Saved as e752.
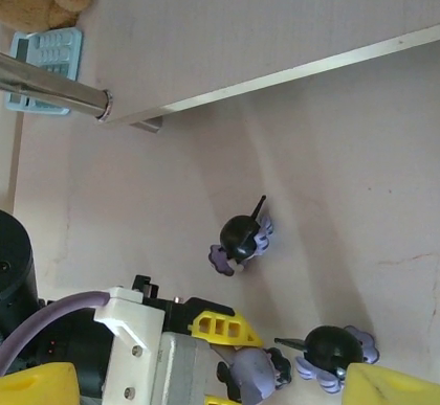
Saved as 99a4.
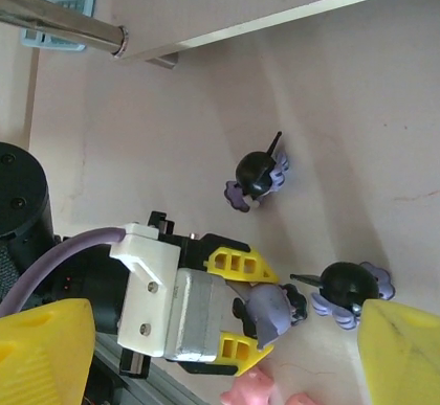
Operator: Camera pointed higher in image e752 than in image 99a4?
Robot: yes
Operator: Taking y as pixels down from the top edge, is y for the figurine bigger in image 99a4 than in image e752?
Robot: no
